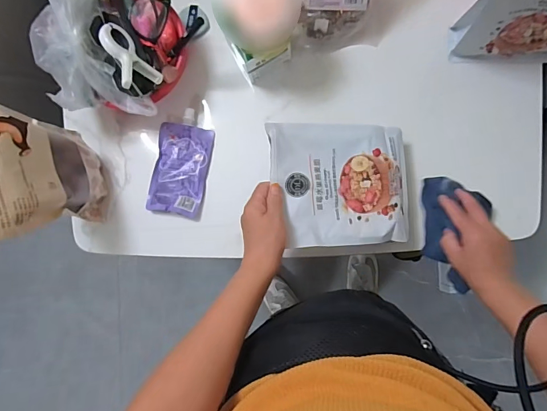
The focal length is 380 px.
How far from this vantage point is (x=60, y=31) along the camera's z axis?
1.658ft

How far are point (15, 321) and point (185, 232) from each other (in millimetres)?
1114

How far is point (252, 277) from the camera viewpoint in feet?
1.39

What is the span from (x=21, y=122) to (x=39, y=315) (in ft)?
3.81

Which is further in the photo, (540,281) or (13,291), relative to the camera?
(13,291)

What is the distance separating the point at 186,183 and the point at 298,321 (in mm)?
300

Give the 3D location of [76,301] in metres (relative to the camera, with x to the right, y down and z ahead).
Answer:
(-0.727, 0.355, 1.393)

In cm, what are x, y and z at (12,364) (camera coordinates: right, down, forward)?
(-95.7, 58.2, 138.2)

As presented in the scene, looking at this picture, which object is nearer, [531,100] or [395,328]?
[395,328]

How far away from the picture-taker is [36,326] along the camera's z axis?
1387 millimetres

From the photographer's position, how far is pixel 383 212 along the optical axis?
1.714 ft

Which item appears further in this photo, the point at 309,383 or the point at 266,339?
the point at 266,339

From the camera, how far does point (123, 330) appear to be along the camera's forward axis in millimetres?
1379

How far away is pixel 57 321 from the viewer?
4.581 feet

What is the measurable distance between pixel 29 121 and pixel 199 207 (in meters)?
0.26

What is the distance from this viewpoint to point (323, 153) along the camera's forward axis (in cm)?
51.5

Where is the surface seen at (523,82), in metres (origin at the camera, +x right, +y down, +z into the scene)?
(0.394, -0.193, 0.592)

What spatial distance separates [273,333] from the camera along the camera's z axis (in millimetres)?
432

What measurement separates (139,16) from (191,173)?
0.795 feet

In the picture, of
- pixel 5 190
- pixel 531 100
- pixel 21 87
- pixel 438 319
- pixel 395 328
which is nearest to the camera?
pixel 395 328

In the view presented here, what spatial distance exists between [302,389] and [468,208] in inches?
13.86

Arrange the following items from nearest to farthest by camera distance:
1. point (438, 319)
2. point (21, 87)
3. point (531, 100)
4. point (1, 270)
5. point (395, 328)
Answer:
point (395, 328)
point (531, 100)
point (21, 87)
point (438, 319)
point (1, 270)

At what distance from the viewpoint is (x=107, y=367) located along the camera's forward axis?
53.88 inches
